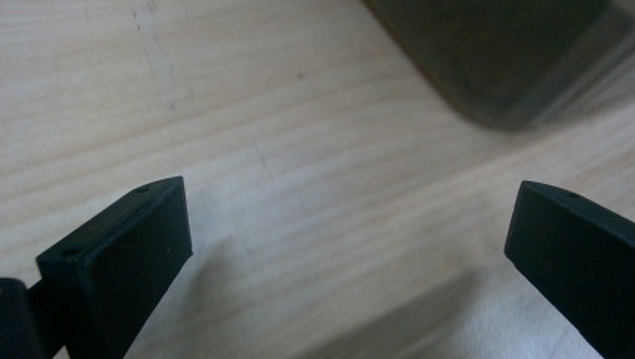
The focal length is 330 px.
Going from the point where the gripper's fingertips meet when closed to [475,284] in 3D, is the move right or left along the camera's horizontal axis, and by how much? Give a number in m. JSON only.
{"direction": "right", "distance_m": 0.041}

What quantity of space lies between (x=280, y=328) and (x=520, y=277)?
78mm

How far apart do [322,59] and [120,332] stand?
0.413 ft

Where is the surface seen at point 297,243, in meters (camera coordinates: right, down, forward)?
(-0.007, 0.021, 0.108)

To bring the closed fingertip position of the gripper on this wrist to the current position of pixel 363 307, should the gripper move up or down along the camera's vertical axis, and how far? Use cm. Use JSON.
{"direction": "down", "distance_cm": 3.2}

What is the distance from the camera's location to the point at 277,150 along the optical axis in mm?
124

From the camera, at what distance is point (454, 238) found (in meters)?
0.111

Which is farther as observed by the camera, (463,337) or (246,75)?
(246,75)

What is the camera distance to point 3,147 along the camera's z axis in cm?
12.2

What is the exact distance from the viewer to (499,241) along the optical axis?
11.1cm

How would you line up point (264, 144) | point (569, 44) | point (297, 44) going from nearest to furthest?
1. point (569, 44)
2. point (264, 144)
3. point (297, 44)

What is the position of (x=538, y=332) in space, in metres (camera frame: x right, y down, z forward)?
(0.066, 0.046, 0.096)

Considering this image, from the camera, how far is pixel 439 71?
14.2 centimetres

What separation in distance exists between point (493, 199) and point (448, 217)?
0.019 m

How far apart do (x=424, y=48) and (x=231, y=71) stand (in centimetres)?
8.6

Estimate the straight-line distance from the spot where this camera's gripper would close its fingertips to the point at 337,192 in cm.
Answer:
0.5

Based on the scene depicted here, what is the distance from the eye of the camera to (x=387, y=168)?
0.401 feet

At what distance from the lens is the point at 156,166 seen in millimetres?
120

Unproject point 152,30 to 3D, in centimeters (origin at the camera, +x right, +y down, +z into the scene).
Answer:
(-7.8, -7.1, 15.3)

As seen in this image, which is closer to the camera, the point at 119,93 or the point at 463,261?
the point at 463,261

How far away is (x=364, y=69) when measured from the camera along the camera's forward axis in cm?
14.5

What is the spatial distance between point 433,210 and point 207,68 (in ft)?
0.364

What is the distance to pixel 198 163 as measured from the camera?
121 mm

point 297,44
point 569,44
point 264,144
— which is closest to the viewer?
point 569,44

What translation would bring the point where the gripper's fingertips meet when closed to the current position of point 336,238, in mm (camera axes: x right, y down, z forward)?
(-3, 12, -4)

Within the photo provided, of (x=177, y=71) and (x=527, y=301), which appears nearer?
(x=527, y=301)

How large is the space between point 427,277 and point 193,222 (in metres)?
0.079
